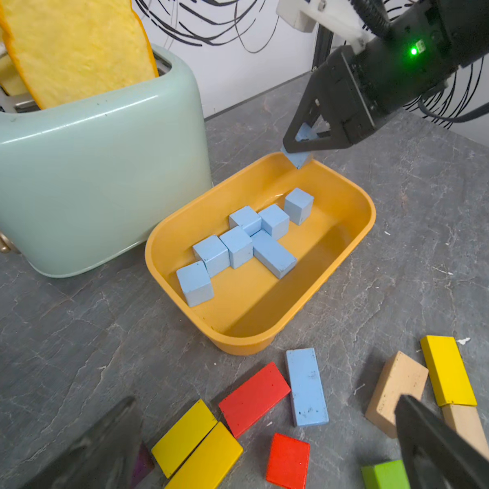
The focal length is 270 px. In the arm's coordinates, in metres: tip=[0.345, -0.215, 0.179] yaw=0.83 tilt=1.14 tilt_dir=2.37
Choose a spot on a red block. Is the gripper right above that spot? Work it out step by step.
Red block: pixel (263, 391)
Going straight down, the gripper lands at: (254, 446)
Offset right in the image ≈ 0.007 m
Offset up in the image ≈ 0.037 m
Image right, in the arm's axes = (cos(yaw), sin(yaw)) = (cos(0.83), sin(0.83)) = (0.675, 0.738)
Image up, in the arm's axes = (-sin(yaw), cos(yaw)) = (-0.738, 0.675)
Move = offset right × image right + offset up × image up = 0.007 × (0.675, 0.738) + 0.037 × (-0.738, 0.675) = (-0.023, 0.030) m
Goal = tip + move = (0.345, -0.215) + (-0.023, 0.030) = (0.322, -0.185) m
Length of the move = √((-0.023)² + 0.030²) = 0.038 m
Lined up (within 0.02 m)? 0.038 ≥ 0.02, so no
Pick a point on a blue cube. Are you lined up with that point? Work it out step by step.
Blue cube: pixel (192, 276)
Going straight down, the gripper lands at: (254, 446)
Offset right in the image ≈ -0.070 m
Offset up in the image ≈ 0.136 m
Image right, in the arm's axes = (cos(yaw), sin(yaw)) = (cos(0.83), sin(0.83)) = (0.675, 0.738)
Image up, in the arm's axes = (-sin(yaw), cos(yaw)) = (-0.738, 0.675)
Move = offset right × image right + offset up × image up = -0.070 × (0.675, 0.738) + 0.136 × (-0.738, 0.675) = (-0.148, 0.040) m
Goal = tip + move = (0.345, -0.215) + (-0.148, 0.040) = (0.197, -0.175) m
Length of the move = √((-0.148)² + 0.040²) = 0.153 m
Lined up (within 0.02 m)? 0.153 ≥ 0.02, so no
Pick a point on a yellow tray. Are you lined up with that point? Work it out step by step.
Yellow tray: pixel (257, 302)
Going straight down, the gripper lands at: (254, 446)
Offset right in the image ≈ 0.000 m
Offset up in the image ≈ 0.125 m
Image right, in the arm's axes = (cos(yaw), sin(yaw)) = (cos(0.83), sin(0.83)) = (0.675, 0.738)
Image up, in the arm's axes = (-sin(yaw), cos(yaw)) = (-0.738, 0.675)
Move = offset right × image right + offset up × image up = 0.000 × (0.675, 0.738) + 0.125 × (-0.738, 0.675) = (-0.092, 0.084) m
Goal = tip + move = (0.345, -0.215) + (-0.092, 0.084) = (0.253, -0.131) m
Length of the move = √((-0.092)² + 0.084²) = 0.125 m
Lined up (within 0.02 m)? 0.125 ≥ 0.02, so no
